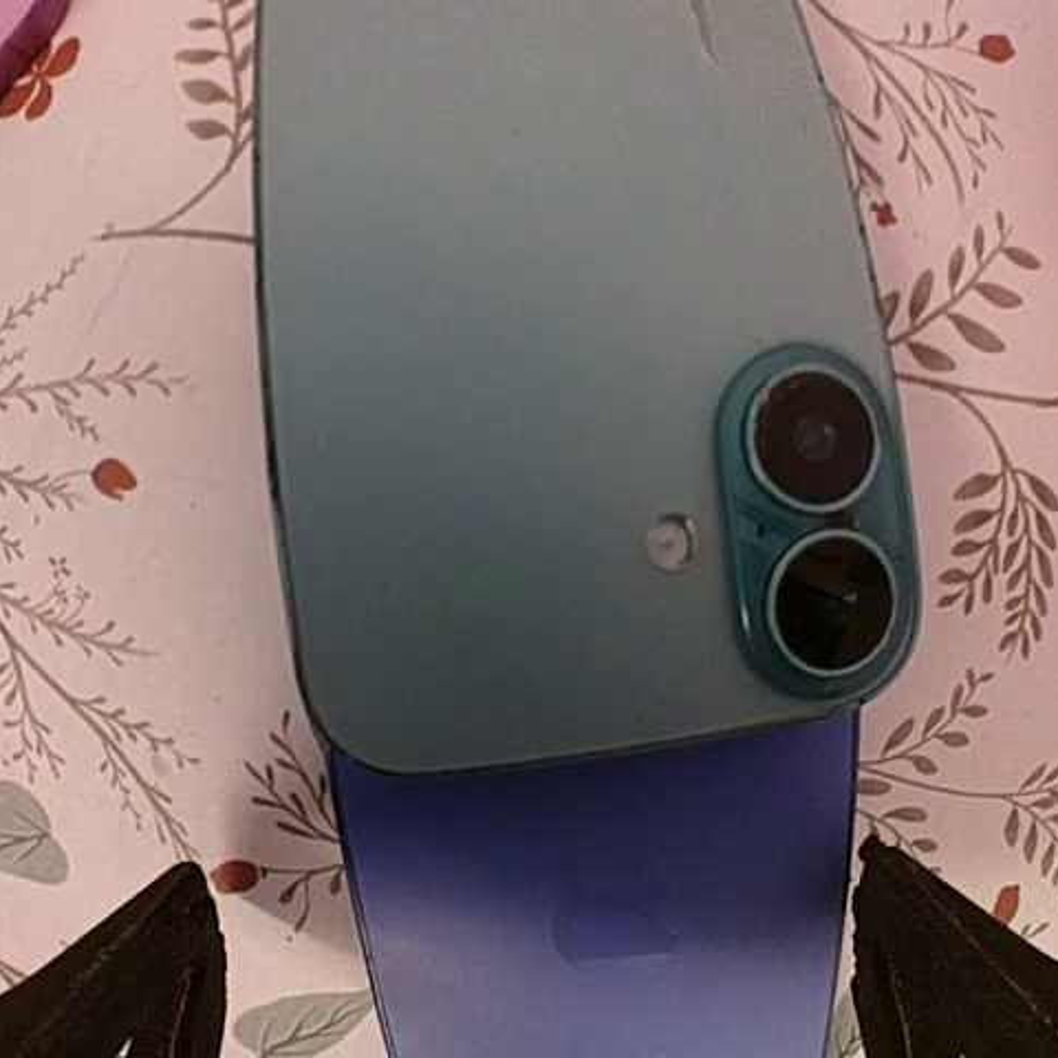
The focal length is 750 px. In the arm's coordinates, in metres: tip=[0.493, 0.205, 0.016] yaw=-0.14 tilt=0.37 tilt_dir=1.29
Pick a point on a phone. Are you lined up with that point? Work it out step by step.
Phone: pixel (585, 417)
Going straight down, the gripper lands at: (537, 909)
Error right in the image ~ 0.005 m
Error up in the image ~ 0.064 m
Image right, in the arm's axes = (cos(yaw), sin(yaw)) = (cos(-0.14), sin(-0.14)) = (0.990, -0.140)
Image up, in the arm's axes = (-sin(yaw), cos(yaw)) = (0.140, 0.990)
Move = error right * image right + error up * image up = 0.005 * (0.990, -0.140) + 0.064 * (0.140, 0.990) = (0.014, 0.063) m
New position = tip + move = (0.493, 0.205) + (0.014, 0.063) = (0.507, 0.268) m
Distance to move = sqrt(0.014**2 + 0.063**2) = 0.065 m
Lined up (within 0.02 m)? 0.065 >= 0.02, so no
